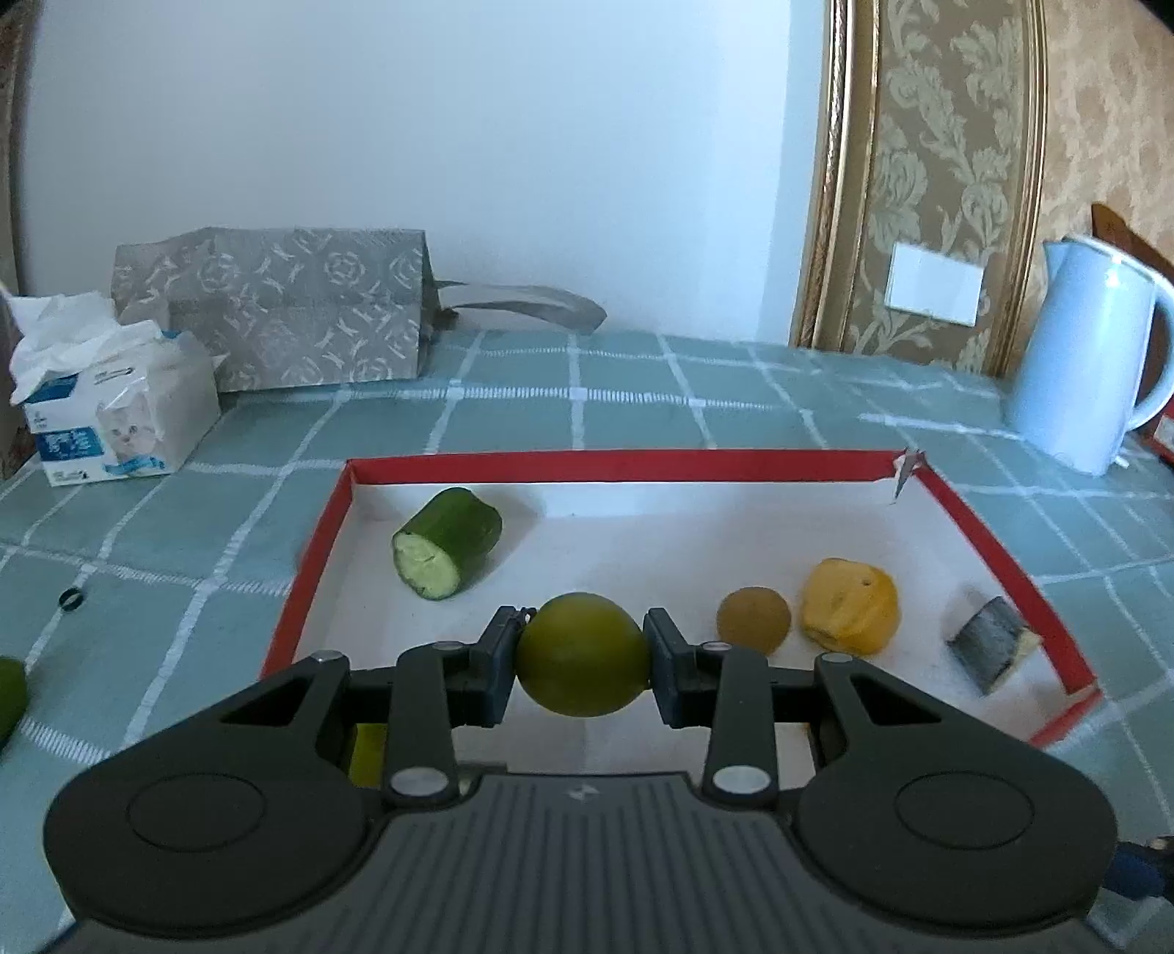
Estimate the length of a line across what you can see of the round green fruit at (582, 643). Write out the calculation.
Real size: about 3.2 cm
Edge pixels: (582, 592), (582, 718)
Size in pixels = 718 - 592 = 126 px
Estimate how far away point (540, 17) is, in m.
0.48
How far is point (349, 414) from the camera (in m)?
0.36
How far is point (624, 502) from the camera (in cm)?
27.6
